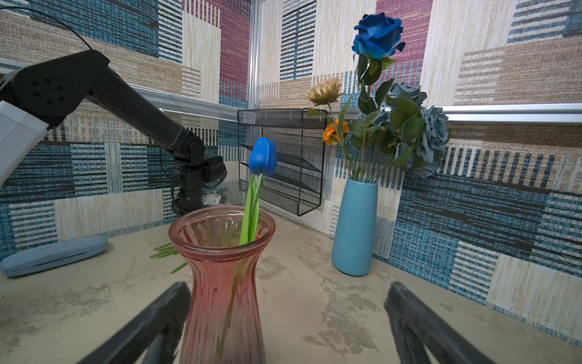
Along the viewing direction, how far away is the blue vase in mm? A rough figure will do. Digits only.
474
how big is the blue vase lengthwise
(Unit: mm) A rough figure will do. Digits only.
211
